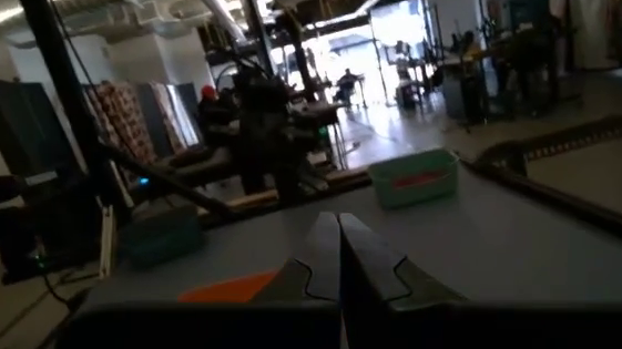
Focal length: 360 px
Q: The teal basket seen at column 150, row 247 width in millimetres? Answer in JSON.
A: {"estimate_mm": 153}
